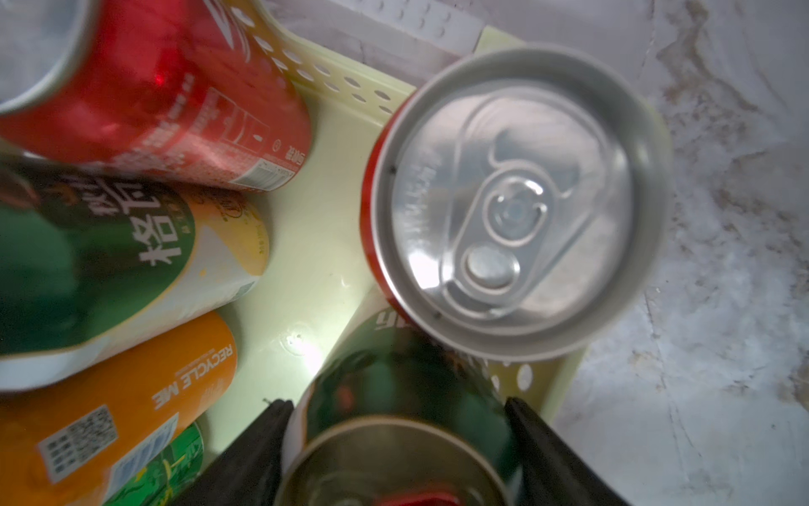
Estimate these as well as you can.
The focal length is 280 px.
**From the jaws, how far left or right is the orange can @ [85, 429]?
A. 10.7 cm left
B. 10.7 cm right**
A.

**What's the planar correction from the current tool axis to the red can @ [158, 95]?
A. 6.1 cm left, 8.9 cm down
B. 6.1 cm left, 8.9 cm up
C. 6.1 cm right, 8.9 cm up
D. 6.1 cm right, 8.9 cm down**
B.

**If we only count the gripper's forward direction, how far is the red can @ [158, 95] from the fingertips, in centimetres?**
1.6 cm

